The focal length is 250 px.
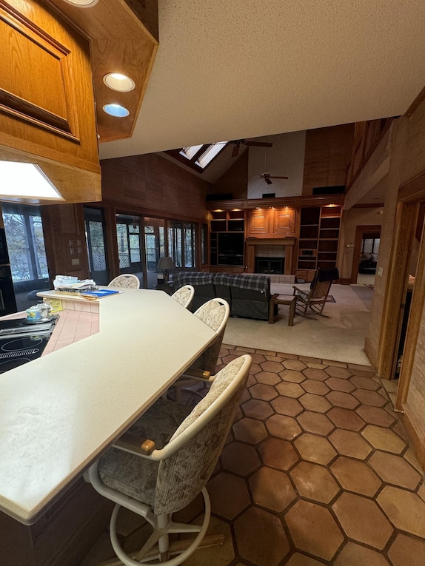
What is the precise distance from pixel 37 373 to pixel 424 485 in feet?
6.84

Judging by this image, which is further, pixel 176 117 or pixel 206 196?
pixel 206 196

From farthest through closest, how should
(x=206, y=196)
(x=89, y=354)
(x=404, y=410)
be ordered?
(x=206, y=196), (x=404, y=410), (x=89, y=354)

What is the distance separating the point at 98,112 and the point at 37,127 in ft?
3.32

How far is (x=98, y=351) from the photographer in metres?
1.11

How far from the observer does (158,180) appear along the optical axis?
5913 mm

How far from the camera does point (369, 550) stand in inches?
41.9

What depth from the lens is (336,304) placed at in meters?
5.20

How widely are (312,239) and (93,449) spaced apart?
8162mm

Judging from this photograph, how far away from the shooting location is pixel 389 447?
1.60 meters

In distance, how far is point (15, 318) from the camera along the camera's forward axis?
66.5 inches

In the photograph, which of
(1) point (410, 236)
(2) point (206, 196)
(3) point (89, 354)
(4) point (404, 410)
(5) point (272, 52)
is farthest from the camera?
(2) point (206, 196)

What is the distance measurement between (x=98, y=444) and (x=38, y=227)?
4.05m

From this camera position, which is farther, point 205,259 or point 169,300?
point 205,259

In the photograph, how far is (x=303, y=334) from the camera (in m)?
3.51

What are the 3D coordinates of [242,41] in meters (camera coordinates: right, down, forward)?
(0.15, -1.23, 1.30)

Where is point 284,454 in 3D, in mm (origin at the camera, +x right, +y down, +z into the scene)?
(466, 1112, 1545)

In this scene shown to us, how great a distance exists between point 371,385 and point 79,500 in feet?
7.96

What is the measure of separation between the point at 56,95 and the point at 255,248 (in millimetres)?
7833

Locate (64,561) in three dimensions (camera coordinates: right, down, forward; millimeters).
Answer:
(-599, 1127, 948)

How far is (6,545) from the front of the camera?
775 millimetres

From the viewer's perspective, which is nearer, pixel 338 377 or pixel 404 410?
pixel 404 410

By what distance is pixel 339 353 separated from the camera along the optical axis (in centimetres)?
293
